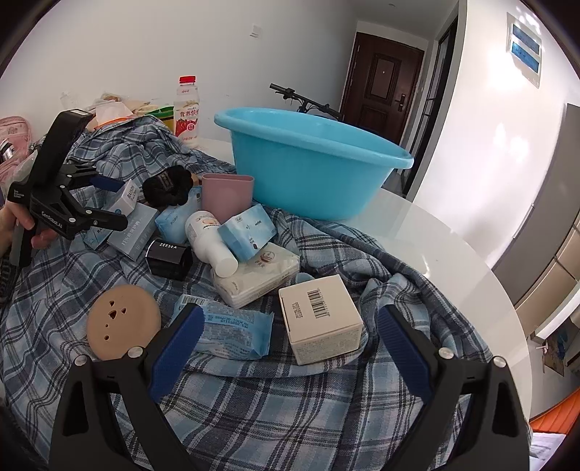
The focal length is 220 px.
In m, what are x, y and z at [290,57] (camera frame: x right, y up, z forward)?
(0.016, 1.571, 1.403)

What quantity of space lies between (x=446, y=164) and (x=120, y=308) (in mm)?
1646

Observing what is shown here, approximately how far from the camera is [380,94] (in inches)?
118.51

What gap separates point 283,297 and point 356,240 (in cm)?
11.3

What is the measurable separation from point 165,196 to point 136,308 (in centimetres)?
12.9

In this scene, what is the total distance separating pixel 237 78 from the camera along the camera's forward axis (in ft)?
3.504

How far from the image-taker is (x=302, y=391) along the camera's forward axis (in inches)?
5.68

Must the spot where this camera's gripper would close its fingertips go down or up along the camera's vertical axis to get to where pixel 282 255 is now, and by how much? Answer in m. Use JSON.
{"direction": "up", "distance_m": 0.025}

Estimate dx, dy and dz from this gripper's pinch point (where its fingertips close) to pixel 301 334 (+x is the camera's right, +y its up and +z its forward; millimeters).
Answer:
(7, -23, 8)

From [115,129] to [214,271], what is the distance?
42.9 centimetres

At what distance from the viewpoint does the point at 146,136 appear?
0.347 metres

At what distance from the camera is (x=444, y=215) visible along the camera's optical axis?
132.4 centimetres

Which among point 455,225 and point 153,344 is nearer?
point 153,344

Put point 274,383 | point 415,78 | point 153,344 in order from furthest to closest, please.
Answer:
point 415,78, point 274,383, point 153,344

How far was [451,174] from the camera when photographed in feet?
3.767

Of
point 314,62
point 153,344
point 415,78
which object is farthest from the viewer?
point 415,78

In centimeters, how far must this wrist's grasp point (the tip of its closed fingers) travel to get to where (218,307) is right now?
6.8

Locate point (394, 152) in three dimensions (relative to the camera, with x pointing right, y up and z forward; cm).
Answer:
(17.6, 15.1, 31.8)

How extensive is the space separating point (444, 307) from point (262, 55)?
1.688m

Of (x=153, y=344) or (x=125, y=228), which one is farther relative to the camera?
(x=125, y=228)

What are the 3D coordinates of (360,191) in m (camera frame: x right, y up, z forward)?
(0.091, 0.066, 0.265)

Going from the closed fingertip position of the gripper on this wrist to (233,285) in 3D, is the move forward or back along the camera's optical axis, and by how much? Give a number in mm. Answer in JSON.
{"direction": "forward", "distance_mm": 51}

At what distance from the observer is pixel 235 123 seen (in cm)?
21.0

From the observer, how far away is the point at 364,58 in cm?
271.6

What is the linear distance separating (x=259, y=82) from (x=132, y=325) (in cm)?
165.7

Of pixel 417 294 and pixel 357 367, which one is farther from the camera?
pixel 417 294

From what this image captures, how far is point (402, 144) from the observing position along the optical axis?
3049 mm
